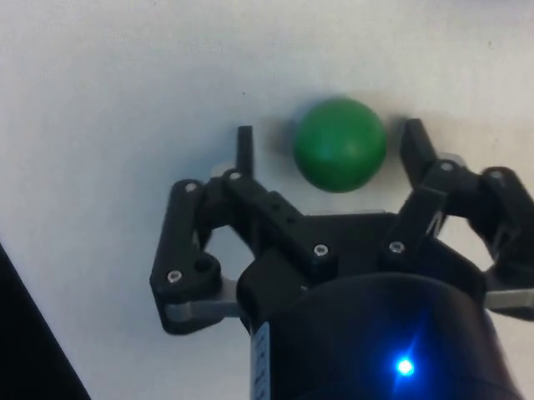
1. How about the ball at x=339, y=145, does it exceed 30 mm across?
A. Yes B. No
A. Yes
